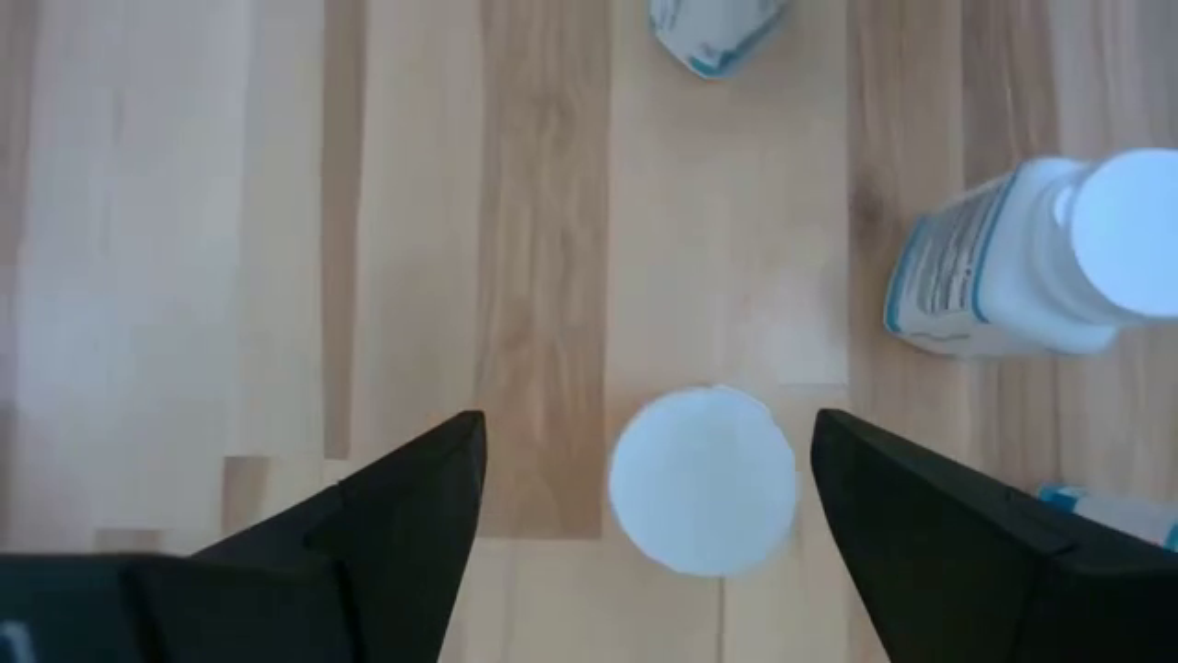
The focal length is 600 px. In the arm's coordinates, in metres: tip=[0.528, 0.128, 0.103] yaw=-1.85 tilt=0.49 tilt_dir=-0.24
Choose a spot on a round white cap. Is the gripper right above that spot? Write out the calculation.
Round white cap: at (702, 468)
Spot straight below the gripper: (646, 432)
Gap right in the image ≈ 0.013 m
Gap up in the image ≈ -0.009 m
Image right, in the arm's axes = (cos(yaw), sin(yaw)) = (cos(-1.85), sin(-1.85)) = (-0.276, -0.961)
Image up, in the arm's axes = (-sin(yaw), cos(yaw)) = (0.961, -0.276)
Move = gap right × image right + gap up × image up = 0.013 × (-0.276, -0.961) + (-0.009) × (0.961, -0.276) = (-0.012, -0.010) m
Goal = tip + move = (0.528, 0.128) + (-0.012, -0.010) = (0.516, 0.118) m
Distance to move = √((-0.012)² + (-0.010)²) = 0.016 m
Lined up (within 0.02 m)? 0.016 < 0.02, so yes
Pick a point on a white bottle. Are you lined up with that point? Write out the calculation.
White bottle: at (1037, 267)
Spot straight below the gripper: (646, 432)
Gap right in the image ≈ 0.096 m
Gap up in the image ≈ 0.040 m
Image right, in the arm's axes = (cos(yaw), sin(yaw)) = (cos(-1.85), sin(-1.85)) = (-0.276, -0.961)
Image up, in the arm's axes = (-sin(yaw), cos(yaw)) = (0.961, -0.276)
Move = gap right × image right + gap up × image up = 0.096 × (-0.276, -0.961) + 0.040 × (0.961, -0.276) = (0.012, -0.103) m
Goal = tip + move = (0.528, 0.128) + (0.012, -0.103) = (0.540, 0.025) m
Distance to move = √(0.012² + (-0.103)²) = 0.104 m
Lined up (within 0.02 m)? 0.104 ≥ 0.02, so no
